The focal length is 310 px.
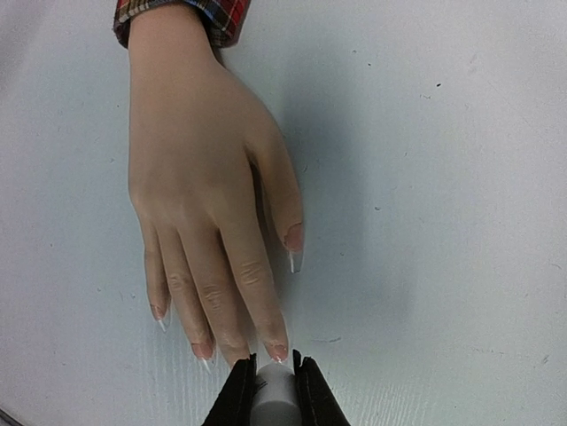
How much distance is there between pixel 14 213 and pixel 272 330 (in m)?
0.226

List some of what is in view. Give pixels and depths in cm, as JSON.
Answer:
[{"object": "table", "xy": [425, 223], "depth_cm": 15.3}, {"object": "plaid sleeve", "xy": [222, 13], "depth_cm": 15.7}, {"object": "white cylinder", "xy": [275, 394], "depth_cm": 7.1}, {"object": "nails", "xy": [279, 352], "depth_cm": 13.4}]

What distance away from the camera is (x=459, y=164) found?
154 mm

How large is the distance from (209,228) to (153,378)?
0.106 metres

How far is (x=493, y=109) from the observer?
0.156 metres

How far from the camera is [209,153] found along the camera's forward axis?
0.136 metres

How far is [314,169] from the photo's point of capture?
0.163m

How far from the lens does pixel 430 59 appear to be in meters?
0.164

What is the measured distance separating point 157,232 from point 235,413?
4.22 inches

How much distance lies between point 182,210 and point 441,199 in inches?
5.36

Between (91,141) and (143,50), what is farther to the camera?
(91,141)

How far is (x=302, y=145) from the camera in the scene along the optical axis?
0.543ft

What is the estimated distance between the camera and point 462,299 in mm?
144

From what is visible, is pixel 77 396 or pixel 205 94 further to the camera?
pixel 77 396

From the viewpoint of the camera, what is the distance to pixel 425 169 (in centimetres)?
15.6

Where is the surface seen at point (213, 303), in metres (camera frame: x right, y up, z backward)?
(-0.030, -0.042, -0.136)

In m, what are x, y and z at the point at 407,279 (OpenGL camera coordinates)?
(0.069, -0.035, -0.150)
